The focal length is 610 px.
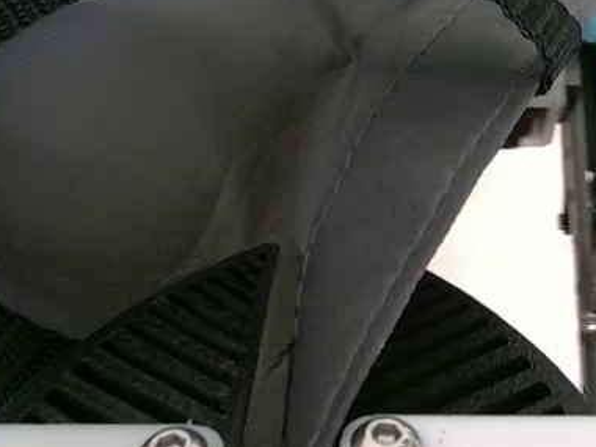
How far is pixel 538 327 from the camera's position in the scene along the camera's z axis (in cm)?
37.0

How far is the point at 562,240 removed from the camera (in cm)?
38.3

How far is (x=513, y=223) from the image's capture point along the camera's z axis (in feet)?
1.219

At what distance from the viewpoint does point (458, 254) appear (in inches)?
13.97

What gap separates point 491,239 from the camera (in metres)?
0.365

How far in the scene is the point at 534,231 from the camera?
0.376 meters
